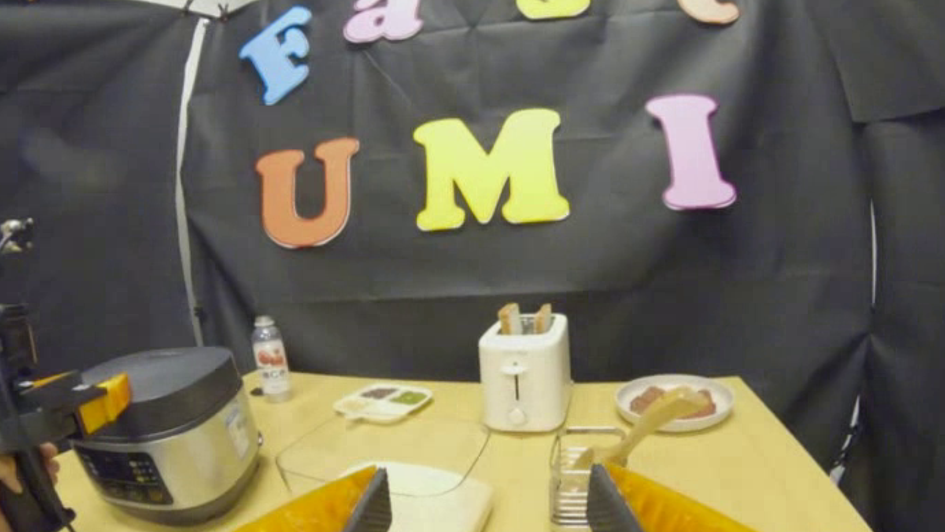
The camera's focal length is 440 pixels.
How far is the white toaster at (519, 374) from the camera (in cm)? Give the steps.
True size ~ 13.7 cm
Edge pixels: (480, 378), (569, 371)
Apparent size = sqrt((569 - 480)**2 + (378 - 371)**2) = 89 px
Depth = focal length * true size / apparent size = 440 * 13.7 / 89 = 67.7 cm
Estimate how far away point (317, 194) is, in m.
1.03
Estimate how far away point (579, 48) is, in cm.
88.7
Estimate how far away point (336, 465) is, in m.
0.56
